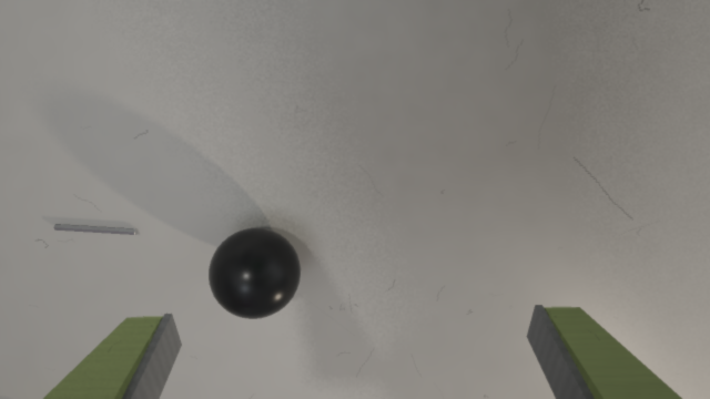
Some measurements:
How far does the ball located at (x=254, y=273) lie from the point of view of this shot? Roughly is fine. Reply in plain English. I'd say 169 mm.
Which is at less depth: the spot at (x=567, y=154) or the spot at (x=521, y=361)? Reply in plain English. The spot at (x=567, y=154) is in front.
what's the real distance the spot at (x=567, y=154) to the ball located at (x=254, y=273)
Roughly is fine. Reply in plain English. Straight line: 141 mm.
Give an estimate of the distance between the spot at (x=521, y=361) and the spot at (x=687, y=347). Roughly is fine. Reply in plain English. roughly 97 mm
